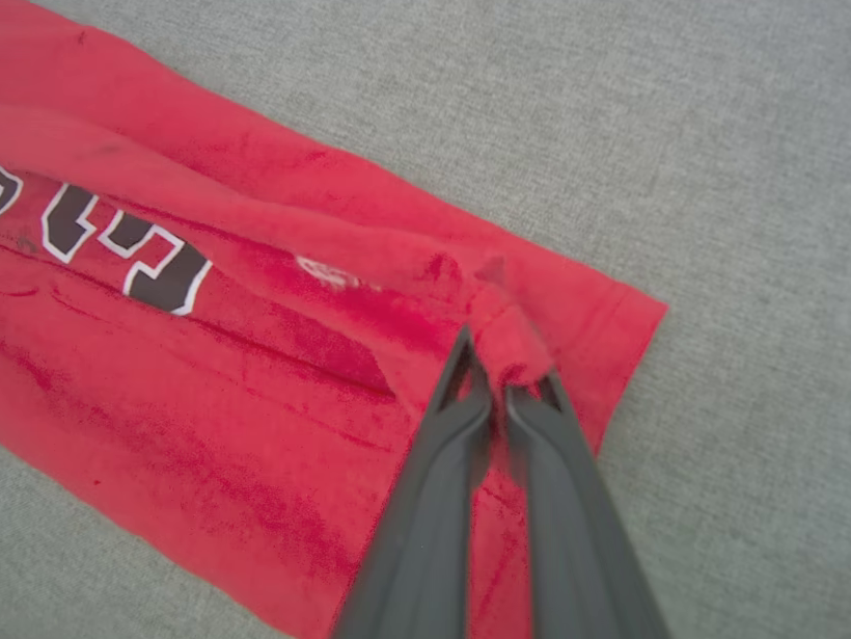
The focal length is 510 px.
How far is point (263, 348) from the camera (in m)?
0.168
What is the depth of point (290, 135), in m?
0.184
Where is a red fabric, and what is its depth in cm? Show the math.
Location: (173, 395)
Edge pixels: (72, 493), (257, 113)
Span in pixels = sqrt((257 - 72)^2 + (493 - 113)^2) = 423 px
Physical span ≈ 14.6 cm
Distance from the camera = focal length * physical span / span in pixels = 510 * 14.6 / 423 = 17.6 cm
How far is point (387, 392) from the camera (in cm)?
16.0
